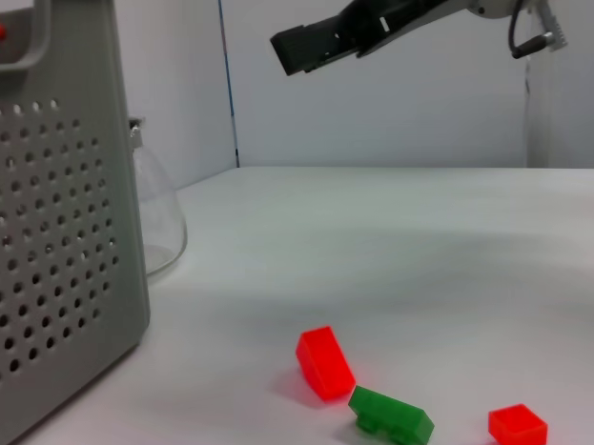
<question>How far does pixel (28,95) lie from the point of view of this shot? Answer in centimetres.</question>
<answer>~24.3 cm</answer>
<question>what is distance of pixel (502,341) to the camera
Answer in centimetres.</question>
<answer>~31.0 cm</answer>
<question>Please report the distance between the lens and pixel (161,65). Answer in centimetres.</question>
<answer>~71.1 cm</answer>
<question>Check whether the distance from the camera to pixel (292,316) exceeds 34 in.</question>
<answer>No</answer>
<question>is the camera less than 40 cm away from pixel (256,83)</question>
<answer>No</answer>
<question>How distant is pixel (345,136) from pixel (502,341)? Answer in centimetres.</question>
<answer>~52.9 cm</answer>
